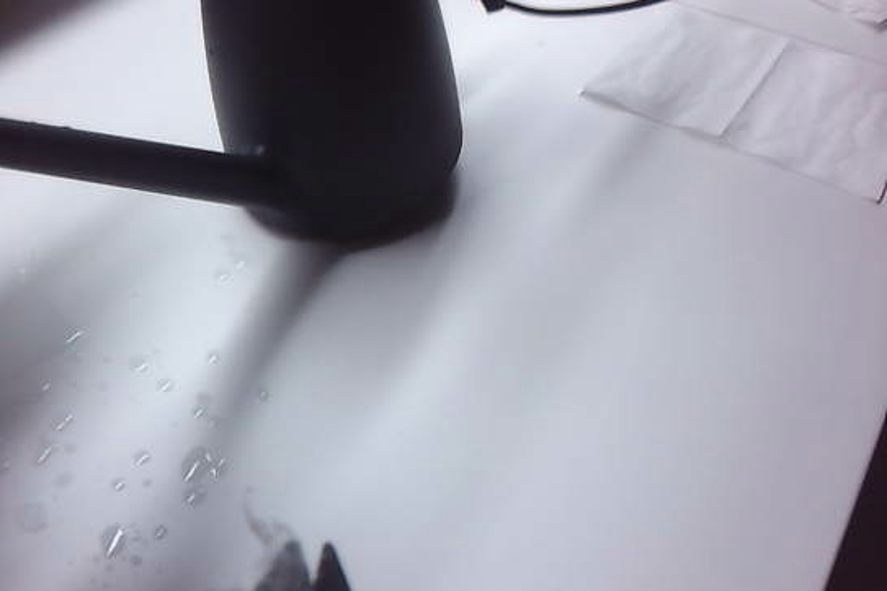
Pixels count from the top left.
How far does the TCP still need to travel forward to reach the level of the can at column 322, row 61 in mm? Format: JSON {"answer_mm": 296}
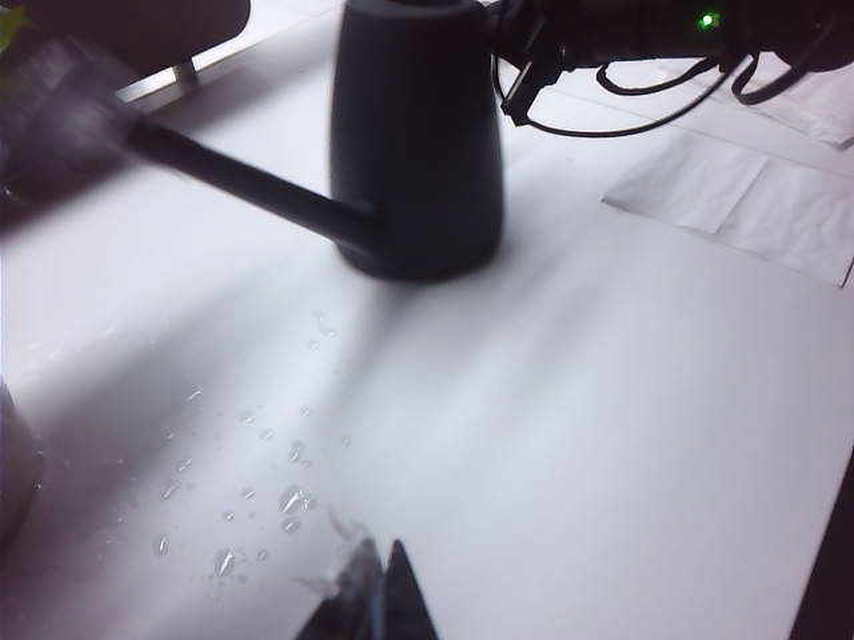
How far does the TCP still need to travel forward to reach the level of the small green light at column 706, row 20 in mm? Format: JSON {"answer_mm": 323}
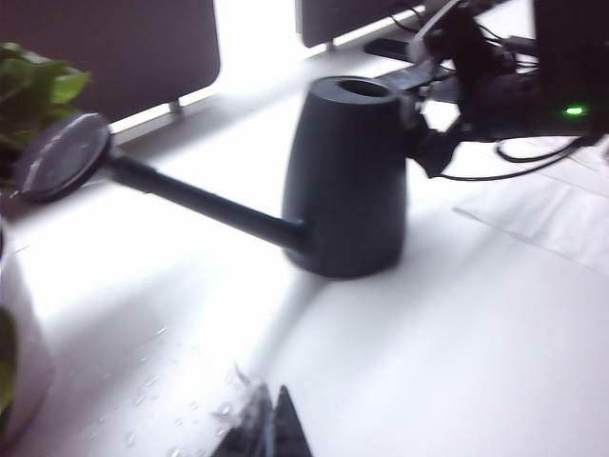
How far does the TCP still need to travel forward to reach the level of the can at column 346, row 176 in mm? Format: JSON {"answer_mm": 293}
